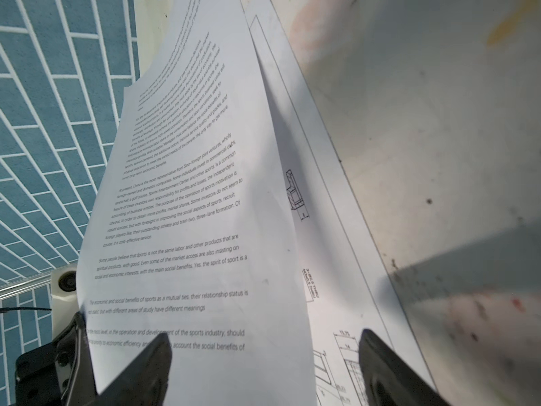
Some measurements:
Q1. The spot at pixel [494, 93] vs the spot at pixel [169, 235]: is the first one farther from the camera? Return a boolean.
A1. False

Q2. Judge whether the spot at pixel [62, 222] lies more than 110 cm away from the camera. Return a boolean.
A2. False

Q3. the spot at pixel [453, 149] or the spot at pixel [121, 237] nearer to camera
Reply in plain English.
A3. Between the spot at pixel [453, 149] and the spot at pixel [121, 237], the one more in the foreground is the spot at pixel [453, 149].

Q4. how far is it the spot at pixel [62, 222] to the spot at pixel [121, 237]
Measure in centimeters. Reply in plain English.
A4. A straight line from the spot at pixel [62, 222] to the spot at pixel [121, 237] would be 64.5 cm long.

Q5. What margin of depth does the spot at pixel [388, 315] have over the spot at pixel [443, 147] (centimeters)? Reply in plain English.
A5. Depth-wise, the spot at pixel [388, 315] exceeds the spot at pixel [443, 147] by 2.7 cm.

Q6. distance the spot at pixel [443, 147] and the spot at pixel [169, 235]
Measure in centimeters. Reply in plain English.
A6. In the real scene, the spot at pixel [443, 147] and the spot at pixel [169, 235] are separated by 16.0 cm, point to point.

